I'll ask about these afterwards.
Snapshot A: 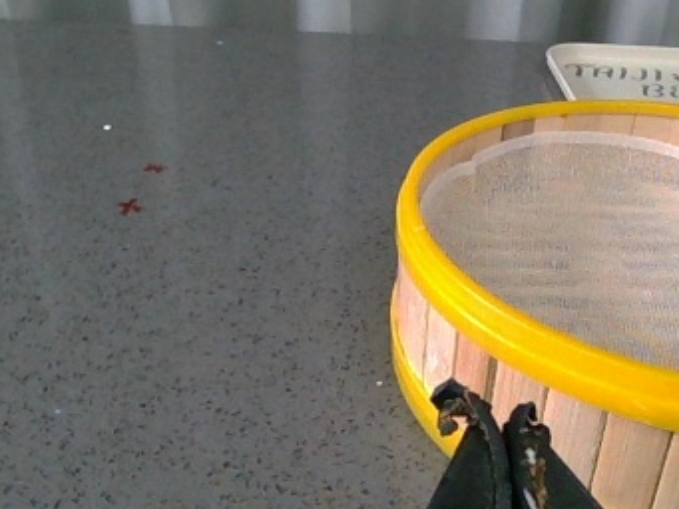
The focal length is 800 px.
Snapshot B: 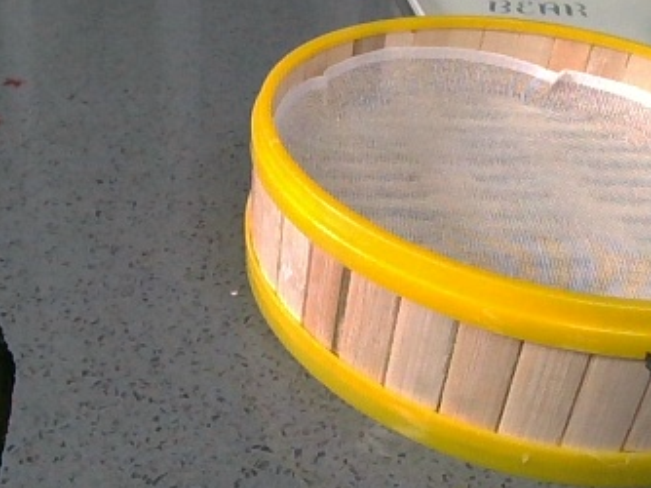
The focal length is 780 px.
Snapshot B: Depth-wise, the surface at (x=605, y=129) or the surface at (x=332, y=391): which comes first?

the surface at (x=332, y=391)

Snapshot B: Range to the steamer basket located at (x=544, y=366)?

21.8cm

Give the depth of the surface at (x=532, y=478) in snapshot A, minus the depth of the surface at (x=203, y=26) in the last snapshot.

-45.5cm

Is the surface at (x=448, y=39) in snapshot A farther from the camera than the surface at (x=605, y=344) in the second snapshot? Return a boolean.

true

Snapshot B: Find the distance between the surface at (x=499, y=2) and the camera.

63.3cm

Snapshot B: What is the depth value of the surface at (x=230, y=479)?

23.0cm

